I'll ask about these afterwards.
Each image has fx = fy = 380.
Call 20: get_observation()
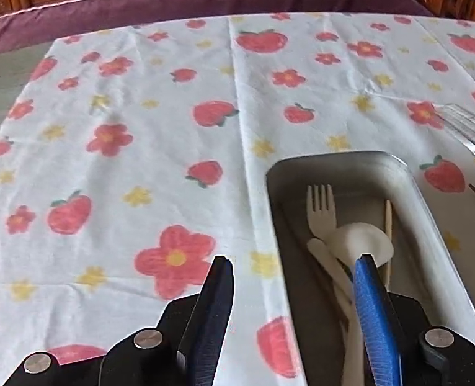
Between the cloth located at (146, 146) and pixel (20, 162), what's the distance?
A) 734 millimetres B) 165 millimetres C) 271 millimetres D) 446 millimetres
B
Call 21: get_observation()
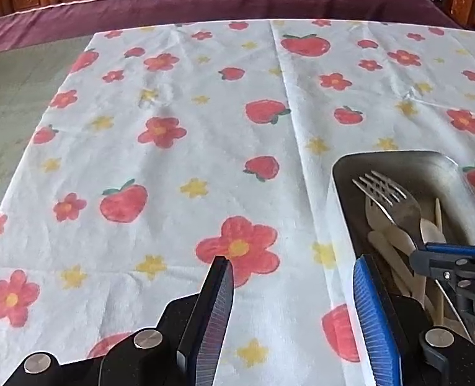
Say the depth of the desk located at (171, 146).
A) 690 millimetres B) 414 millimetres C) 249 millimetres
B
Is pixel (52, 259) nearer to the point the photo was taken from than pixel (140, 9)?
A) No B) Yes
B
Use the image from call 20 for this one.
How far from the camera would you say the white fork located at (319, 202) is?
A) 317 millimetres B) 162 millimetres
A
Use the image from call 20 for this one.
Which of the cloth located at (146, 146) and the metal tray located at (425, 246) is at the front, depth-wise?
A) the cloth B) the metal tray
B
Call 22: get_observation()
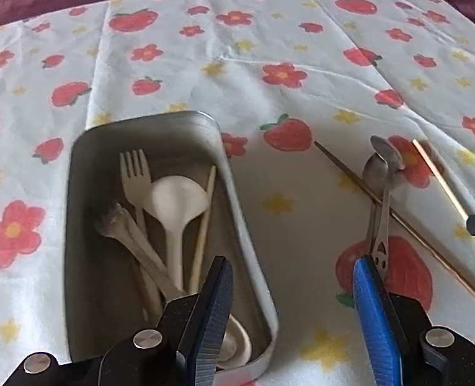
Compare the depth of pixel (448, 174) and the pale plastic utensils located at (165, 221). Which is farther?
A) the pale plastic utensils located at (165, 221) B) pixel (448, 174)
B
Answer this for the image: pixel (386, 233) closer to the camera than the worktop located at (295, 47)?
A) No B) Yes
B
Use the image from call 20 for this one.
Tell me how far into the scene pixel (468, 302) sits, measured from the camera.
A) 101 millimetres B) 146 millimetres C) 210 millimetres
C
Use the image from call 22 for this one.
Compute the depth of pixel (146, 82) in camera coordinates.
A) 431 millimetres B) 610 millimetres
A
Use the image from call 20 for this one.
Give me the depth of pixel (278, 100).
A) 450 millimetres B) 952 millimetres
A
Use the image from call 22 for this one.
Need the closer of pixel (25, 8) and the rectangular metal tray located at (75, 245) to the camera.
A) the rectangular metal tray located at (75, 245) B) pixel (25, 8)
A
